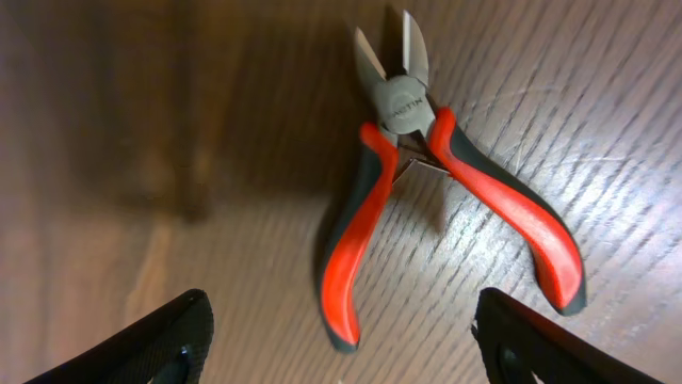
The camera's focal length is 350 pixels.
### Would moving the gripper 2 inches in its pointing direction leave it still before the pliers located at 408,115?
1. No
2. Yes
1

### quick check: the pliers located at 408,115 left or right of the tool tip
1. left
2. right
2

